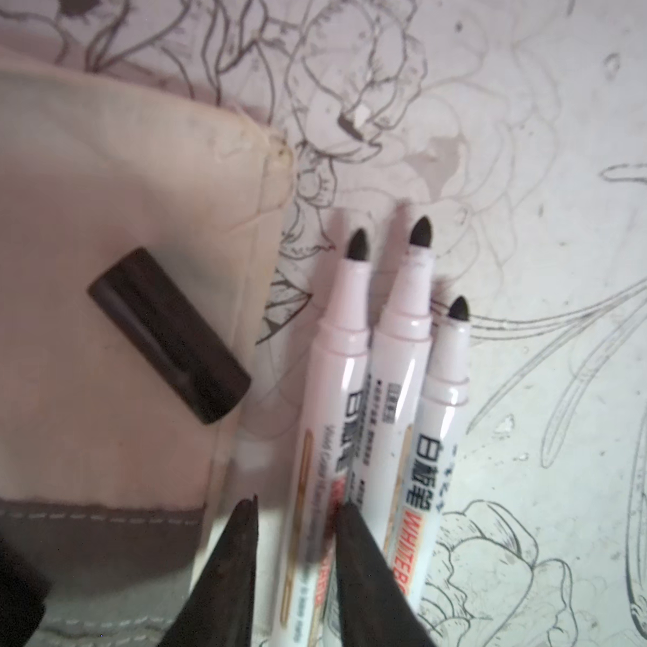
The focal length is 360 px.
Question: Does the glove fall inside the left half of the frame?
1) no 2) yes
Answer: 2

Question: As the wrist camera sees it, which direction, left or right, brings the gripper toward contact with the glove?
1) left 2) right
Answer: 1

